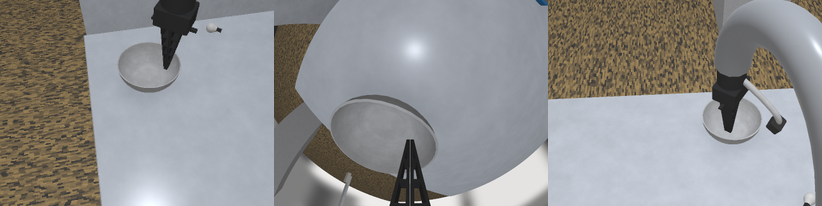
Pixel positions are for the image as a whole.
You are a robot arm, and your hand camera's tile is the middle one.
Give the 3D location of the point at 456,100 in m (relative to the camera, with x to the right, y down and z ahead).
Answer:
(0.067, -0.004, 0.149)

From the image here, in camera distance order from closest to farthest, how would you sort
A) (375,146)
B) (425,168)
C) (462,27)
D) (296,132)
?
(462,27) < (375,146) < (425,168) < (296,132)

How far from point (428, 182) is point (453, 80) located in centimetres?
36.1

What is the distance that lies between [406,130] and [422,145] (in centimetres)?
3.7

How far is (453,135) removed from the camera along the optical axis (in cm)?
18.5

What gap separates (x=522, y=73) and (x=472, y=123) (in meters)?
0.14

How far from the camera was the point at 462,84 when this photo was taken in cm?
13.6

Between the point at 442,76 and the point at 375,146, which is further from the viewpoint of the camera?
the point at 375,146

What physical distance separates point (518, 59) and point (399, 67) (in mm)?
199

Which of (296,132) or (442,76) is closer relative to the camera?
(442,76)

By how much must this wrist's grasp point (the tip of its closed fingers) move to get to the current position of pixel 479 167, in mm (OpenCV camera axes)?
(236, 171, 142)

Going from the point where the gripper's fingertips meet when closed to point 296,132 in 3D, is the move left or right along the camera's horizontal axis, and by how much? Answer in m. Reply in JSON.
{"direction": "left", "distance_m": 1.212}

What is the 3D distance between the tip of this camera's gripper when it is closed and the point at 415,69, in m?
0.09

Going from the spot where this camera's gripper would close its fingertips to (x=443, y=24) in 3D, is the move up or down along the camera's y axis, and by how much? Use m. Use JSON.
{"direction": "up", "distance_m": 0.143}

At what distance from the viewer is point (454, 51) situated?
116 mm

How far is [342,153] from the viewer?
1.46 m

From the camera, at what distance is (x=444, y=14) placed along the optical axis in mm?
93

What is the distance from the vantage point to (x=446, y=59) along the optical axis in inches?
4.78

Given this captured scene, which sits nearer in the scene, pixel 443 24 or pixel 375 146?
pixel 443 24

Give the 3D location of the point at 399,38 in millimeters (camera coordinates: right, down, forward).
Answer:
(-14, -76, 112)

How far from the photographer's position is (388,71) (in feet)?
0.43

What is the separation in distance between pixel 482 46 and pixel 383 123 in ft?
0.62

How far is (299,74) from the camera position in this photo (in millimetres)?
131

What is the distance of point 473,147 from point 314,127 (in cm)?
145.9

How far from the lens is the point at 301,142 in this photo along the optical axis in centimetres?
64.2

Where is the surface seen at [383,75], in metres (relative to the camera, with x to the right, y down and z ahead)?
(-0.036, -0.036, 0.135)

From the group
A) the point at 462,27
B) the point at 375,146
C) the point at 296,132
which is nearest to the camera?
the point at 462,27
